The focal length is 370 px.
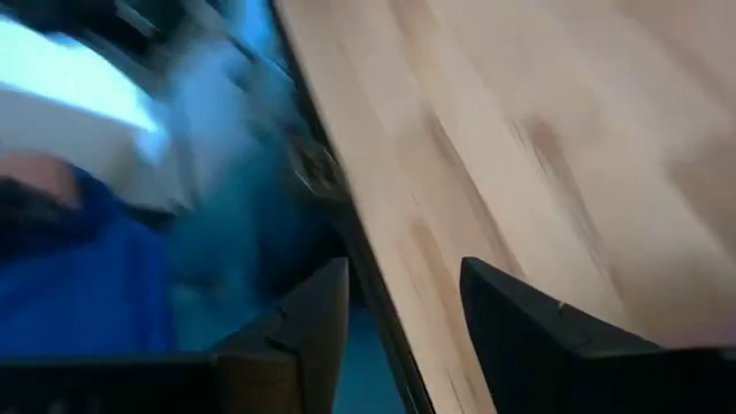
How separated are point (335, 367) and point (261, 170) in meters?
0.494

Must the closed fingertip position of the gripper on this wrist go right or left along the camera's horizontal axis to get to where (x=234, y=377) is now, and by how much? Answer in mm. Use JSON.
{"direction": "left", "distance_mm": 25}

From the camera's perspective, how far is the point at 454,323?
24.8 centimetres

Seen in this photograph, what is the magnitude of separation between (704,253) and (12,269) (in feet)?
2.306

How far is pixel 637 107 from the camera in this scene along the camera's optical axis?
20.4cm

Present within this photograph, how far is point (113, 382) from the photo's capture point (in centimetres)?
3.5

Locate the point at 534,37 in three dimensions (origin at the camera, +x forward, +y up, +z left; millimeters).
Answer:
(241, 110, -104)

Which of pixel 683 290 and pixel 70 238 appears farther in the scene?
pixel 70 238

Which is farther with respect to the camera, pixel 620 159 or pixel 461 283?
pixel 620 159

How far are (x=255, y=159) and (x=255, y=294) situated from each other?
0.196m

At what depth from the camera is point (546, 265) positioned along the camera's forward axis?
0.221 m

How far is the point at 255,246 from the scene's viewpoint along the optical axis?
0.548 meters

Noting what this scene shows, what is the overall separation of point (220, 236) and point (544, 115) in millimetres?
479

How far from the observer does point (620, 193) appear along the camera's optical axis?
0.204 metres

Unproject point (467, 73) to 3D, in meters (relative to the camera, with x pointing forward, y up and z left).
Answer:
(0.265, 0.095, -0.067)

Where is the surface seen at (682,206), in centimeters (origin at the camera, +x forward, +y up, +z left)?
(18.8, 0.0, -15.7)

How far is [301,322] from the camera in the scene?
6.7 cm

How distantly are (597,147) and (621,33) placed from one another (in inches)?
2.63

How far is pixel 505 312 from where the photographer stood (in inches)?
3.05

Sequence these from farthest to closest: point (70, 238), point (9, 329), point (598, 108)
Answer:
point (70, 238), point (9, 329), point (598, 108)

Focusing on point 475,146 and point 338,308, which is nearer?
point 338,308

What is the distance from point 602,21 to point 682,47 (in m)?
0.045

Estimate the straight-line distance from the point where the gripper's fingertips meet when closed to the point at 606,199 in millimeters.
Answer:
156

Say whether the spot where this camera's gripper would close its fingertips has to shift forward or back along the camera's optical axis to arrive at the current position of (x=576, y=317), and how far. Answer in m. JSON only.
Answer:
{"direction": "back", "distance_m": 0.041}

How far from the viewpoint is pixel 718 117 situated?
0.184 metres

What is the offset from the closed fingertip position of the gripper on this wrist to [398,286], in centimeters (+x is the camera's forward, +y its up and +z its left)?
(16.7, -4.0, -0.8)

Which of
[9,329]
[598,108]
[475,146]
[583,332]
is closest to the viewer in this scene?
[583,332]
